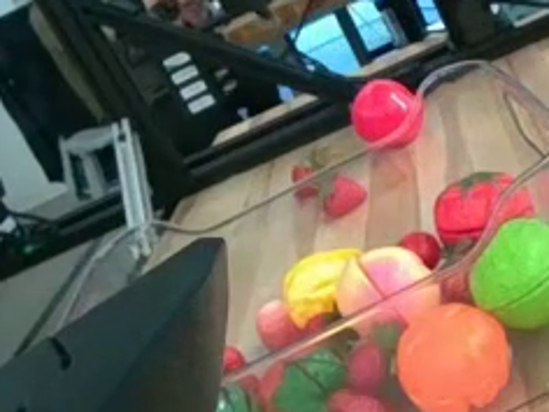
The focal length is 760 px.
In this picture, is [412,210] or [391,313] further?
[412,210]

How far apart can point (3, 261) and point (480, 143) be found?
59.8 centimetres

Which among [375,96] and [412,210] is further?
[375,96]

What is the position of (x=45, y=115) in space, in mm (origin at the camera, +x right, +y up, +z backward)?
(-881, 359, -3014)

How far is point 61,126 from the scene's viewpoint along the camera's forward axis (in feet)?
9.902

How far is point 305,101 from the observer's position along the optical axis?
86.2 cm

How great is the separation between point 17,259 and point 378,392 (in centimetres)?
69.3

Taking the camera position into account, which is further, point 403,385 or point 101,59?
point 101,59

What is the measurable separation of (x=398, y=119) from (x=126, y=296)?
1.896 ft

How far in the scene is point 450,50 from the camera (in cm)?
76.1

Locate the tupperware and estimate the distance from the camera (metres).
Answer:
(384, 341), 0.309 metres

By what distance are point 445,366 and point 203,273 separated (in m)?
0.239

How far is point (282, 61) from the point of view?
775 mm

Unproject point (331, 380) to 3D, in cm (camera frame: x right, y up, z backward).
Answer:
(2.4, -7.1, -31.8)

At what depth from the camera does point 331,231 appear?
0.578 meters

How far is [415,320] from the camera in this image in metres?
0.305

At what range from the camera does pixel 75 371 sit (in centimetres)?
7.0

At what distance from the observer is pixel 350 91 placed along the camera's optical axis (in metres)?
0.774
